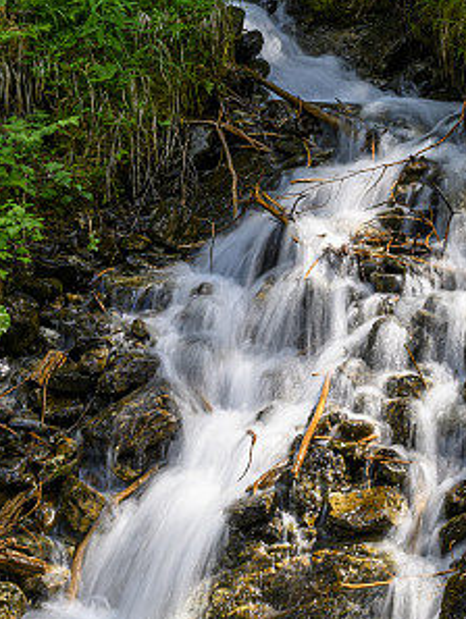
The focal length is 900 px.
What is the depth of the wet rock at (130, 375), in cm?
498.8
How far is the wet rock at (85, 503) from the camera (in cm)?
441.0
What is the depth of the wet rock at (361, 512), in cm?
420.7
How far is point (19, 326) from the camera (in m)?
4.996
